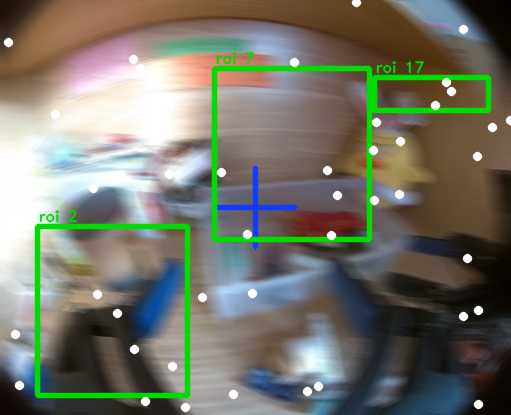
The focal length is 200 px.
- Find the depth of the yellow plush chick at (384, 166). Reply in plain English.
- It's roughly 0.309 m from the lens.
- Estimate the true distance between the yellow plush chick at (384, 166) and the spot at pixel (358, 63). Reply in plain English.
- My estimate is 0.232 m.
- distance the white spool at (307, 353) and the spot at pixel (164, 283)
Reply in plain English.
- Around 0.136 m.
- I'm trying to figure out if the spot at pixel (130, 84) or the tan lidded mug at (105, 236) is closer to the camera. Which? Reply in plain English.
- The tan lidded mug at (105, 236) is in front.
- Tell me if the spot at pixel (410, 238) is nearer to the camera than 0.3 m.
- Yes.
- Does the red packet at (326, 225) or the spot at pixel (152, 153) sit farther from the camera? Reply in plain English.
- The red packet at (326, 225), by depth.
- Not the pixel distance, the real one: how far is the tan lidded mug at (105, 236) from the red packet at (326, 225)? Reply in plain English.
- Roughly 0.284 m in a straight line.
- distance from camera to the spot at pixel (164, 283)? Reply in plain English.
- Roughly 0.085 m from the viewpoint.
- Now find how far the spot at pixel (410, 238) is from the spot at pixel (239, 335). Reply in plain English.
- Roughly 0.216 m in a straight line.
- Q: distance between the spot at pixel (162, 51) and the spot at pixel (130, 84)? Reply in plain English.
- Around 0.076 m.
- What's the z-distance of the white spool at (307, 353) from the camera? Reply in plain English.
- About 0.132 m.
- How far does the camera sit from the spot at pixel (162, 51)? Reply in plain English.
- Around 0.216 m.
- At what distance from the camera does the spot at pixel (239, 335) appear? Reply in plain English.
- Approximately 0.177 m.
